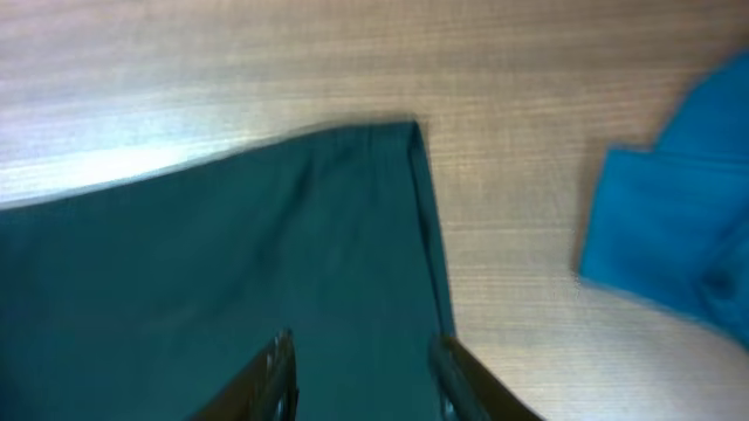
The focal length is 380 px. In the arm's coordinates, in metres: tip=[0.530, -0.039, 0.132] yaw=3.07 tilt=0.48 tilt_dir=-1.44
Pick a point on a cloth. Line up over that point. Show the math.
Cloth: at (162, 268)
Going straight down, the gripper lands at: (396, 275)
Error right in the image: about -0.158 m
Error up in the image: about 0.001 m
Image right, in the arm's axes = (cos(yaw), sin(yaw)) = (cos(3.07), sin(3.07)) = (-0.997, 0.072)
Image up, in the arm's axes = (-sin(yaw), cos(yaw)) = (-0.072, -0.997)
Move = error right * image right + error up * image up = -0.158 * (-0.997, 0.072) + 0.001 * (-0.072, -0.997) = (0.157, -0.012) m
Target = tip + move = (0.530, -0.039) + (0.157, -0.012) = (0.687, -0.051) m
Distance to move = sqrt(0.157^2 + (-0.012)^2) = 0.157 m
Lined up before moving (within 0.02 m)? 0.157 >= 0.02, so no
